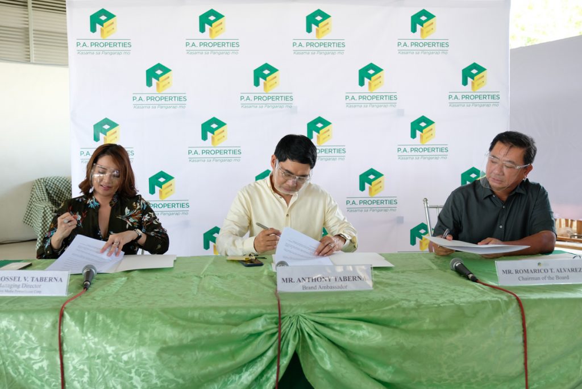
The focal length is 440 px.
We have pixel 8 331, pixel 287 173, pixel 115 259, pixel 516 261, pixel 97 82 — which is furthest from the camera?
pixel 97 82

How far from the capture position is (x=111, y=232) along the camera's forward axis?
2.27 m

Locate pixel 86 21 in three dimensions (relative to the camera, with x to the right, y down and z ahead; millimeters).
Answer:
(-1606, -1356, 3479)

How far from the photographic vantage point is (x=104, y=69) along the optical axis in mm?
3484

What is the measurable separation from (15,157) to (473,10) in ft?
19.5

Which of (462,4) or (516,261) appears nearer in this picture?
(516,261)

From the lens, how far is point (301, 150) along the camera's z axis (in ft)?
7.30

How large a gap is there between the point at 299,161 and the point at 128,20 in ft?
7.16

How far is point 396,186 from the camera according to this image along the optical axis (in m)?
3.71

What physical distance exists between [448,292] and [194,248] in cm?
253

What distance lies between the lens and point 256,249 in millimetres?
2041

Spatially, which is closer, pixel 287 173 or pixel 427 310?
pixel 427 310

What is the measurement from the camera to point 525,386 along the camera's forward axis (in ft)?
4.31

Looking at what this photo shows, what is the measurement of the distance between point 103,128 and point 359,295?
283 cm

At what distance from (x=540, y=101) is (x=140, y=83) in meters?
4.53

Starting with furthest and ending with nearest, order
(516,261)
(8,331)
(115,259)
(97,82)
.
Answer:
1. (97,82)
2. (115,259)
3. (516,261)
4. (8,331)

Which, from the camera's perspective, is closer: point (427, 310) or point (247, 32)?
point (427, 310)

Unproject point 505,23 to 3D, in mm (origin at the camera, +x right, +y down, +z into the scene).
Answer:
(1786, -1422, 3684)

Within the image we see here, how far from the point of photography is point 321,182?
12.0 ft

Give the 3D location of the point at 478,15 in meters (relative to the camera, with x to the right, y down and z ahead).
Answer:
(1.55, -1.49, 3.67)

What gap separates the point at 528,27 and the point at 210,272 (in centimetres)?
964

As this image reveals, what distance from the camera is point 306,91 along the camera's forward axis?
11.8 ft

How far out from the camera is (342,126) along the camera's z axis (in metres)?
3.63
